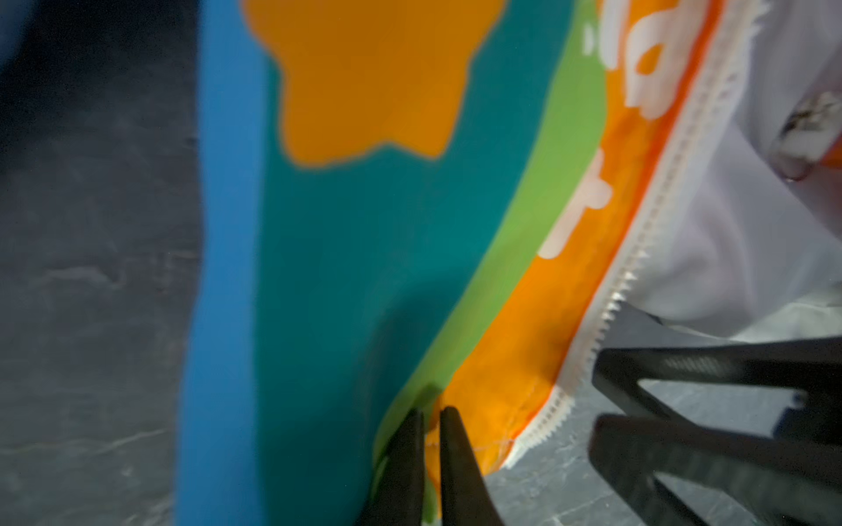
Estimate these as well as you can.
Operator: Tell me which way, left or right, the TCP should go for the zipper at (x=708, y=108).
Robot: Right
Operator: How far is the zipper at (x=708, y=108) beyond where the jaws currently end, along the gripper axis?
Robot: 2.5 cm
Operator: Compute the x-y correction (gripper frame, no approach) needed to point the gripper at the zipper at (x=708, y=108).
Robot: 7.6 cm to the right, then 8.6 cm up
